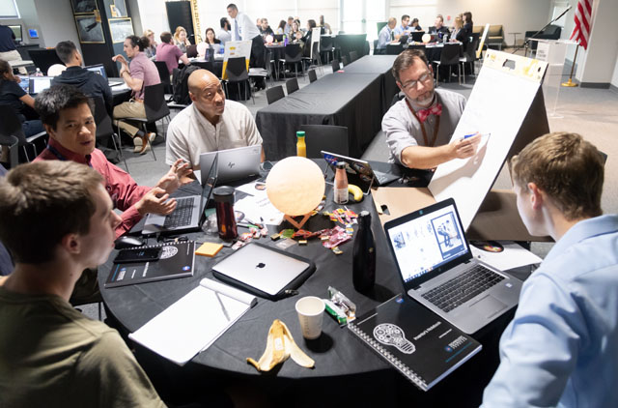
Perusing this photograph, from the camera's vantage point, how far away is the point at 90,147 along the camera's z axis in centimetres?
201

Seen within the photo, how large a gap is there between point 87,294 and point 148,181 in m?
2.61

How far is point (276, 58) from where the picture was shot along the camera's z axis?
9.44 m

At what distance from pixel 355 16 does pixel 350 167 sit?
14.4 metres

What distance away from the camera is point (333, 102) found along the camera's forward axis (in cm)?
431

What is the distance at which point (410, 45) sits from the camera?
8750mm

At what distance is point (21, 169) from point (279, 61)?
9.09 metres

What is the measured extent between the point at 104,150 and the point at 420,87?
4258 mm

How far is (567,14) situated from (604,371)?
14.1 metres

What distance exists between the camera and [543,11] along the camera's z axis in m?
13.1

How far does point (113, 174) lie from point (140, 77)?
3.68 metres

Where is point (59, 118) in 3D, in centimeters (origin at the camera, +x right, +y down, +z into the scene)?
(-126, -43, 191)

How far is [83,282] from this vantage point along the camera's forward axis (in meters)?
1.78

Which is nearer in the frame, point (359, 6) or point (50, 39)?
point (50, 39)

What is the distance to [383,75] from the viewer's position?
19.9 feet

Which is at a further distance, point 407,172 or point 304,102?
point 304,102

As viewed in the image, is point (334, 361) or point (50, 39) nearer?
point (334, 361)

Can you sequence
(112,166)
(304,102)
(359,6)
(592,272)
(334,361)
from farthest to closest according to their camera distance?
(359,6), (304,102), (112,166), (334,361), (592,272)

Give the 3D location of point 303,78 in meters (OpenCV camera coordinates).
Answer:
(-0.14, -3.18, 9.66)

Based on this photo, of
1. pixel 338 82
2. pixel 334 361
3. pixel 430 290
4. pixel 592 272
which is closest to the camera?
pixel 592 272

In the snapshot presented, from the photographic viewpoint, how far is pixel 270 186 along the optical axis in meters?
1.56

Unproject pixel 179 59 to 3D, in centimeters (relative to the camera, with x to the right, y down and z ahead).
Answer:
(-245, -272, 716)

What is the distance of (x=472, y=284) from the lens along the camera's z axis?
1.32 meters
